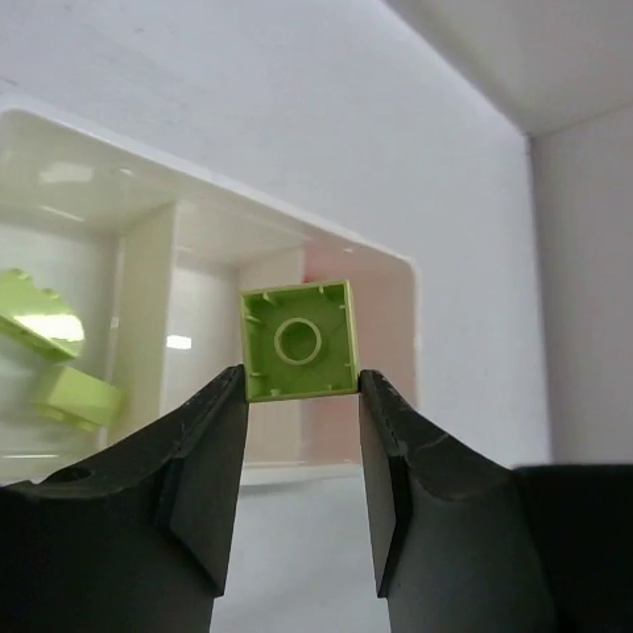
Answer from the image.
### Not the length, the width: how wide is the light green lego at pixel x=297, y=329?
3.2 centimeters.

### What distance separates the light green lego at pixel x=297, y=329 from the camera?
15.1 centimeters.

